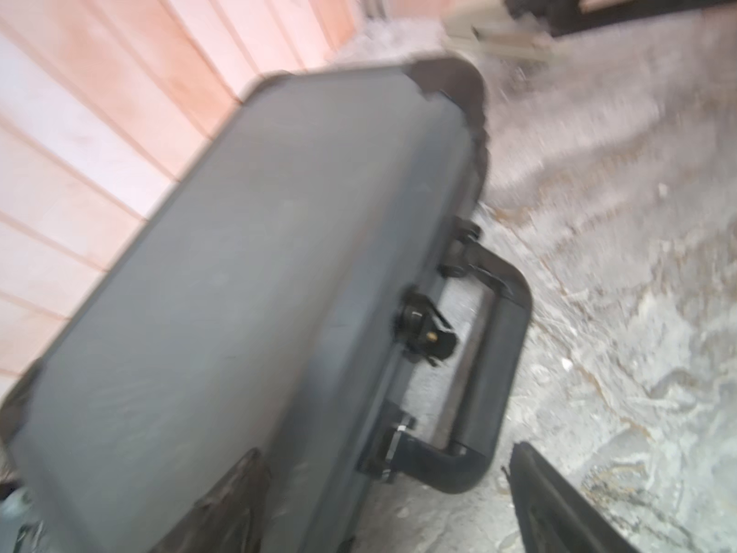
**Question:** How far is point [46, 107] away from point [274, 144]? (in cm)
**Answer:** 29.8

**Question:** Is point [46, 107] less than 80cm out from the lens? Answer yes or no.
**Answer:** yes

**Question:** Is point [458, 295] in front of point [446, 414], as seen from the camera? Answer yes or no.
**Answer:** no

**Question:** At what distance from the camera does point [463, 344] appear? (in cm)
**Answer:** 21.0

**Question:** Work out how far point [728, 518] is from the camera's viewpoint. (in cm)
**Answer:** 12.9

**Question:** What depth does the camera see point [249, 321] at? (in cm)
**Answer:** 15.6

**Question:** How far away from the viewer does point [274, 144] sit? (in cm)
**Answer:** 22.5

